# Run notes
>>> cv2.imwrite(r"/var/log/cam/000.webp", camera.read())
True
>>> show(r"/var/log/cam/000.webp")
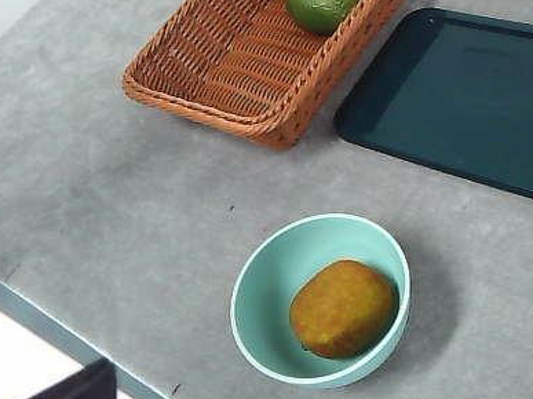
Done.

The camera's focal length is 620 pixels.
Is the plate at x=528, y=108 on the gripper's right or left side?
Hmm, right.
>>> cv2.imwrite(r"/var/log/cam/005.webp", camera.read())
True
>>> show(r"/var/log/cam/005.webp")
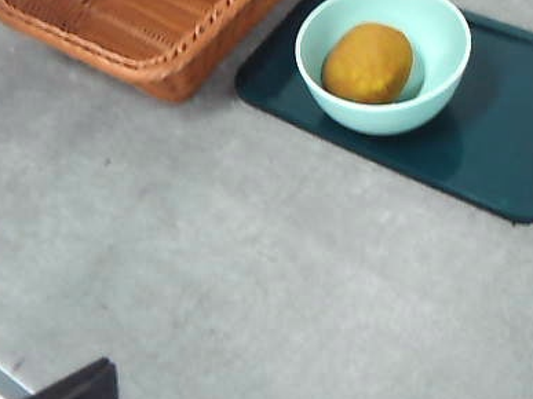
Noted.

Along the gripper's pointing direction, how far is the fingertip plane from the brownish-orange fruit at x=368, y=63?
The brownish-orange fruit at x=368, y=63 is 34.0 cm ahead.
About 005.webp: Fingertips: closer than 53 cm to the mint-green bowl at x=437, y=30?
Yep.
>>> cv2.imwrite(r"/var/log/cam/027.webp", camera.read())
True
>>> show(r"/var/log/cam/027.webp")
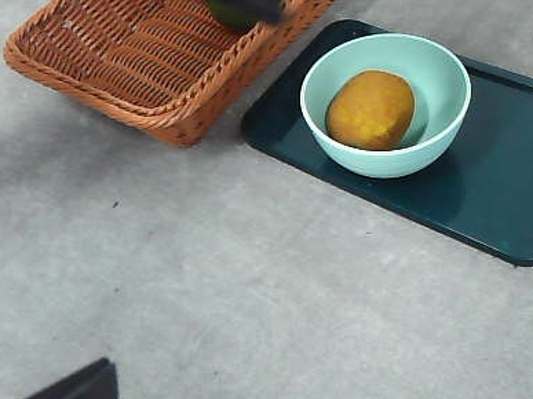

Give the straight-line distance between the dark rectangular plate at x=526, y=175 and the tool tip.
My estimate: 36.1 cm.
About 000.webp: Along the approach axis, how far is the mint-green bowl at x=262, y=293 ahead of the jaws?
The mint-green bowl at x=262, y=293: 27.9 cm.
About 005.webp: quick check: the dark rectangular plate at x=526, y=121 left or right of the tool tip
Right!
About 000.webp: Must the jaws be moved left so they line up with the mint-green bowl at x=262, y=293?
Yep.
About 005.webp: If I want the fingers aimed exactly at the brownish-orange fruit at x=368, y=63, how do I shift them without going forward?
Move the gripper 1.6 cm to the right and 2.2 cm up.
